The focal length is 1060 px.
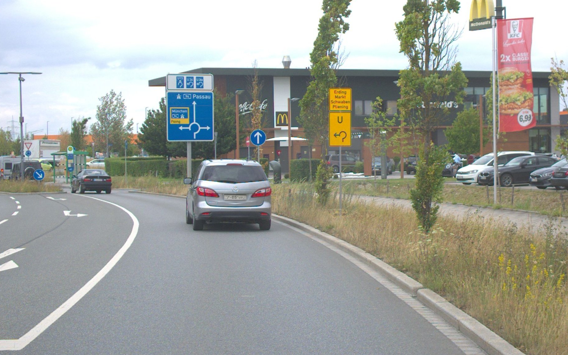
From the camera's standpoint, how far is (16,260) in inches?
632

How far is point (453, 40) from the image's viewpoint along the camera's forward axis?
61.4ft

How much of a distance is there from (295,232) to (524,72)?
17.6 metres

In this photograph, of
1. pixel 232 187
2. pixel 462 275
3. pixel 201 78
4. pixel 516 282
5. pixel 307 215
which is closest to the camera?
pixel 516 282

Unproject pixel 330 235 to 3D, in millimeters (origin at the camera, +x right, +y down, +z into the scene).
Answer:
(929, 1139, 21026)

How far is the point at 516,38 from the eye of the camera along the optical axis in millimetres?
37370

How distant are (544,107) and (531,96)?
2.02 feet

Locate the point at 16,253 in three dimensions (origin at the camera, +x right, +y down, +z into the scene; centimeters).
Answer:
(-439, 124, 1741)

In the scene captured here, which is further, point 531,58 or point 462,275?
point 531,58

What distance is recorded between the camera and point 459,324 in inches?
382

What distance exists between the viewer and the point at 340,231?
69.9 ft

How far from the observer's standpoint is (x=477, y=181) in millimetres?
54141

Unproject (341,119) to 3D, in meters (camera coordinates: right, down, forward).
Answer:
(1.48, -1.49, 27.45)

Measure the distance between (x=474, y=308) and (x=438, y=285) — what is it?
173 cm

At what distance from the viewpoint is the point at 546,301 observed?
9668 millimetres

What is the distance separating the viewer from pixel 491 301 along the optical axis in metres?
10.00

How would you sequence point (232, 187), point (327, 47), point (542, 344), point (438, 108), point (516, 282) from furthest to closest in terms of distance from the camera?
point (327, 47)
point (232, 187)
point (438, 108)
point (516, 282)
point (542, 344)

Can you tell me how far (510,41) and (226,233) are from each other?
734 inches

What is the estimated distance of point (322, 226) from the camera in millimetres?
23083

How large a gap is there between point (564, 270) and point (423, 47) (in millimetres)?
8449

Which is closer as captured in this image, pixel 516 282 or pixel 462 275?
pixel 516 282

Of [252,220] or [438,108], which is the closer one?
[438,108]

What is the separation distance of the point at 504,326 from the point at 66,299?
4873mm
